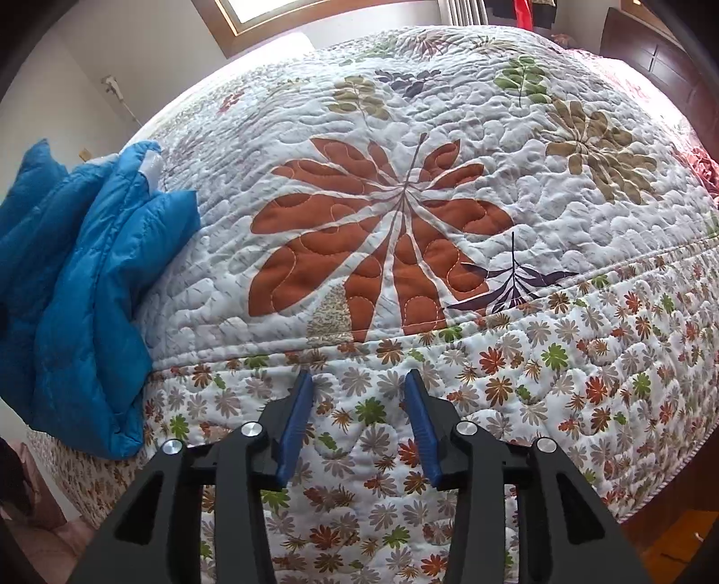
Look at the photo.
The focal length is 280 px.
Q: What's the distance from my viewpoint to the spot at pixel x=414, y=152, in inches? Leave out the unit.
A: 6.2
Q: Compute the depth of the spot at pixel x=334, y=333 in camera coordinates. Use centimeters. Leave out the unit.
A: 11.8
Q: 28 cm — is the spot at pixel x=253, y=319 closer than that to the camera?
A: yes
